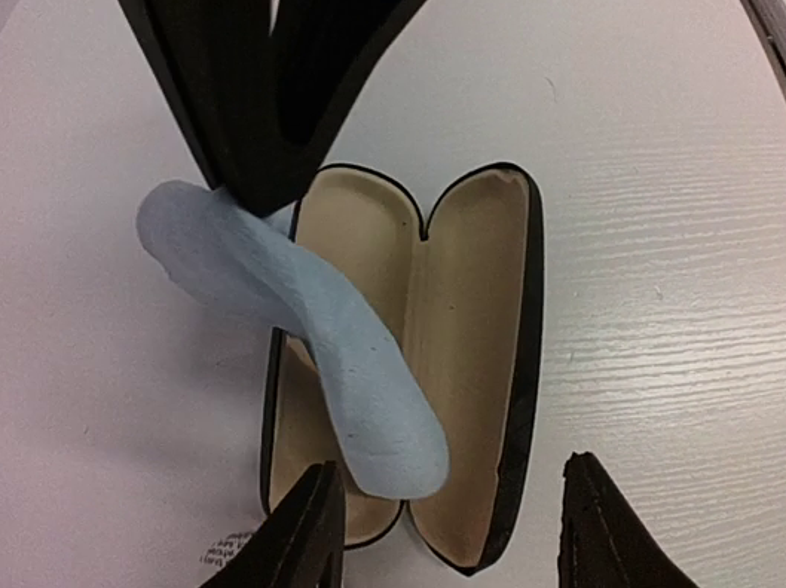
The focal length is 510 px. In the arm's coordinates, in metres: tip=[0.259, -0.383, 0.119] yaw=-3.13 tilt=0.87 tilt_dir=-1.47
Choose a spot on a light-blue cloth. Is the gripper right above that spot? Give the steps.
Light-blue cloth: pixel (219, 253)
Where the gripper would land: (461, 468)
Offset right in the picture ≈ -0.044 m
Offset up in the picture ≈ 0.046 m
Picture right, in the arm's axes = (cos(yaw), sin(yaw)) = (cos(-3.13), sin(-3.13)) = (-1.000, -0.012)
Picture up, in the arm's axes = (-sin(yaw), cos(yaw)) = (0.012, -1.000)
Move = offset right · picture right + offset up · picture up = -0.044 · (-1.000, -0.012) + 0.046 · (0.012, -1.000) = (0.045, -0.045) m
Goal = tip + move = (0.259, -0.383) + (0.045, -0.045) = (0.304, -0.428) m
Distance to move = √(0.045² + (-0.045)²) = 0.064 m
Lined up (within 0.02 m)? 0.064 ≥ 0.02, so no
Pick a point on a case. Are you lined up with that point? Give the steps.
Case: pixel (453, 282)
Where the gripper would land: (461, 468)
Offset right in the picture ≈ -0.004 m
Offset up in the picture ≈ 0.075 m
Picture right, in the arm's axes = (cos(yaw), sin(yaw)) = (cos(-3.13), sin(-3.13)) = (-1.000, -0.012)
Picture up, in the arm's axes = (-sin(yaw), cos(yaw)) = (0.012, -1.000)
Move = offset right · picture right + offset up · picture up = -0.004 · (-1.000, -0.012) + 0.075 · (0.012, -1.000) = (0.005, -0.075) m
Goal = tip + move = (0.259, -0.383) + (0.005, -0.075) = (0.264, -0.458) m
Distance to move = √(0.005² + (-0.075)²) = 0.075 m
Lined up (within 0.02 m)? 0.075 ≥ 0.02, so no
